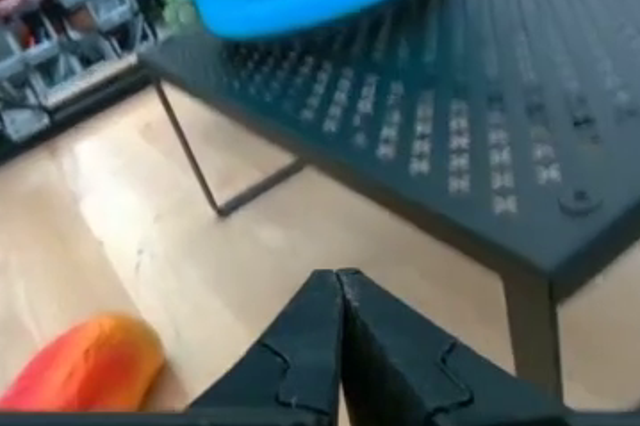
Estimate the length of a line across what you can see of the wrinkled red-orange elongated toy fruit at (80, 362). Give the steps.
Actual size ≈ 6.8 cm
Endpoints: (29, 362), (163, 362)
Apparent size = 163 - 29 = 134 px
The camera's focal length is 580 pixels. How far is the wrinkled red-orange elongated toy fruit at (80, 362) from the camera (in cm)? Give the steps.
Distance from the camera = focal length · actual size / apparent size = 580 · 6.8 / 134 = 29.4 cm
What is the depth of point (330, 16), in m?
0.272
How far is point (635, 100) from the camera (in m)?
0.161
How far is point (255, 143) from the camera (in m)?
0.526
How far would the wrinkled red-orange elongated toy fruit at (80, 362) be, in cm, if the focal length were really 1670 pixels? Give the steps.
Distance from the camera = focal length · actual size / apparent size = 1670 · 6.8 / 134 = 84.7 cm
